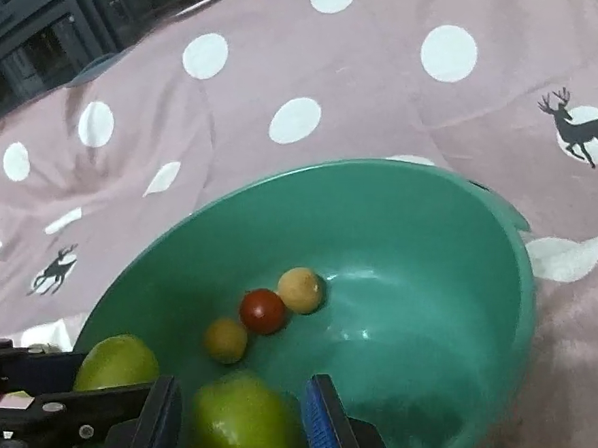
Would rotating the camera to the right push the brighter green fruit at [119, 361] further from the centre of view?
yes
For a person facing the camera, which one is on their right, the brighter green fruit at [119, 361] or the tomato at [263, 312]?
the brighter green fruit
If the tomato at [263, 312] were put where the brighter green fruit at [119, 361] is and the brighter green fruit at [119, 361] where the tomato at [263, 312] is, would the brighter green fruit at [119, 361] be moving away from the camera?
yes
Cutting a taut straight cable from the camera to each object, which object, the brighter green fruit at [119, 361] or the tomato at [263, 312], gets the shorter cable?
the brighter green fruit
